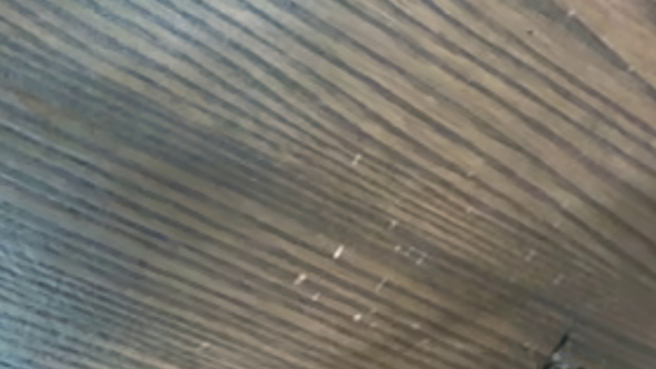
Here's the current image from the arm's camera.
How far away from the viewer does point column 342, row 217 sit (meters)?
0.180 m
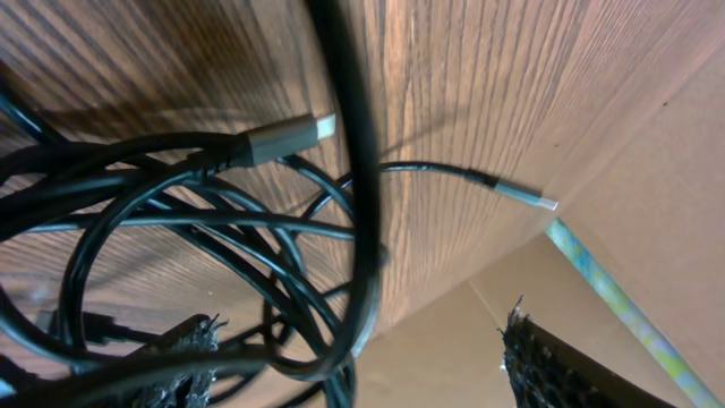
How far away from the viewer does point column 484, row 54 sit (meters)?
0.171 m
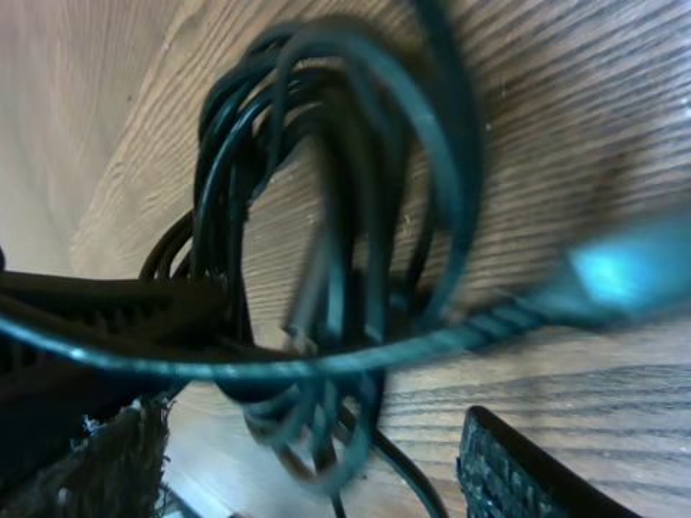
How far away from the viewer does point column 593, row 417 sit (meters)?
0.130 m
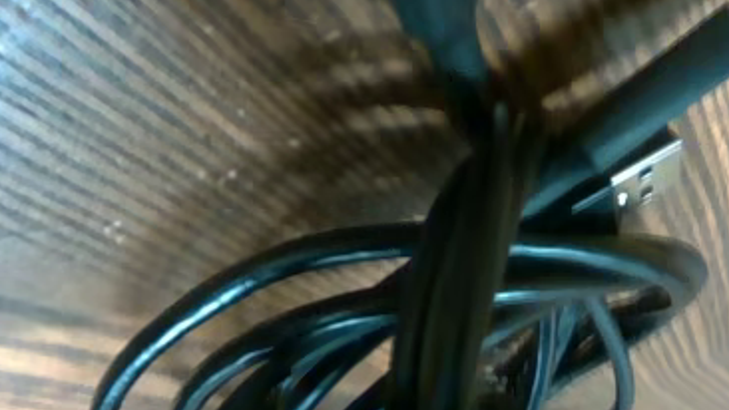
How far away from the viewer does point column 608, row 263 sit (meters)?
0.100 m
